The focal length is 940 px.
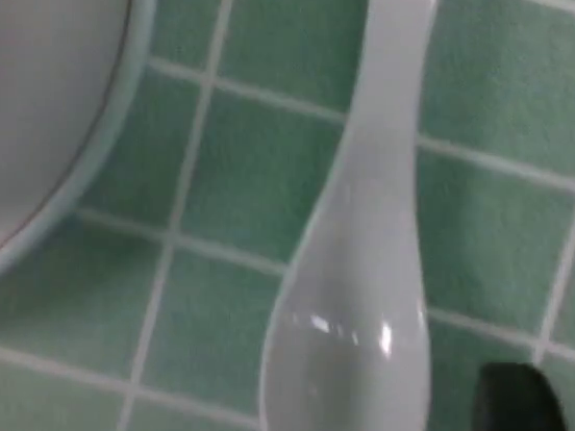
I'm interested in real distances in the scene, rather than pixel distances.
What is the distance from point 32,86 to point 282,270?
0.239ft

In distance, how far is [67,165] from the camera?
215 mm

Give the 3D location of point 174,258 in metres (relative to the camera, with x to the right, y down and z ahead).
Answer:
(-0.028, 0.011, 0.235)

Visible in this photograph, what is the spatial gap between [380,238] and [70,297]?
0.258 feet

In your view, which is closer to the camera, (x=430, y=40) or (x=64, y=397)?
(x=430, y=40)

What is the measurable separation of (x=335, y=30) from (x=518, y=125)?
0.162ft

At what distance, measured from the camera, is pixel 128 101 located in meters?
0.212

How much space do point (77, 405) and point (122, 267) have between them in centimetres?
3.8

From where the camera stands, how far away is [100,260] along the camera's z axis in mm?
237

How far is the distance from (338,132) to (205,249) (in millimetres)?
44

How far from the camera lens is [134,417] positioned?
243mm

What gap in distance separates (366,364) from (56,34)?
0.107m

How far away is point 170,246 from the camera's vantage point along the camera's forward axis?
0.771 ft

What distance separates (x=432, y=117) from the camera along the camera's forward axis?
22.5cm

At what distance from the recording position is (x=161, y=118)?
0.230 metres

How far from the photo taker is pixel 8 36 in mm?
218

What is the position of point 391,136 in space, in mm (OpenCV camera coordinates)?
(24, -18, 219)

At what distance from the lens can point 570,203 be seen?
226 millimetres

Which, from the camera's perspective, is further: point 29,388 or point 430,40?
point 29,388

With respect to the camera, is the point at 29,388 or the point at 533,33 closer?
the point at 533,33

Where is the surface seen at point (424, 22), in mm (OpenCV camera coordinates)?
(31, -44, 213)
